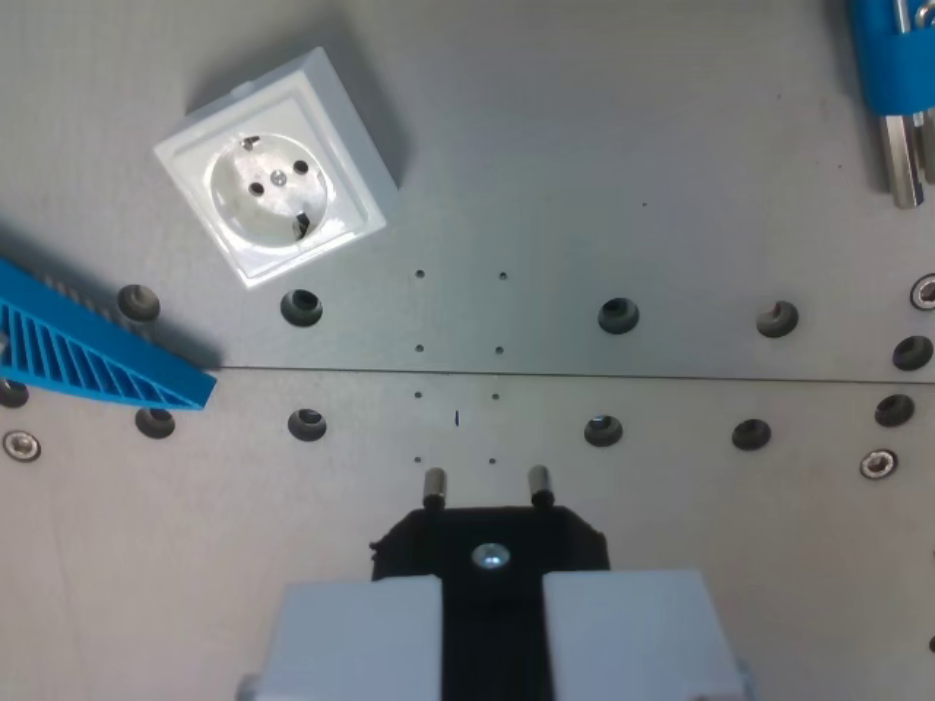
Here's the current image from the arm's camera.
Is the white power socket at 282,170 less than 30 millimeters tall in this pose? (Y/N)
N.
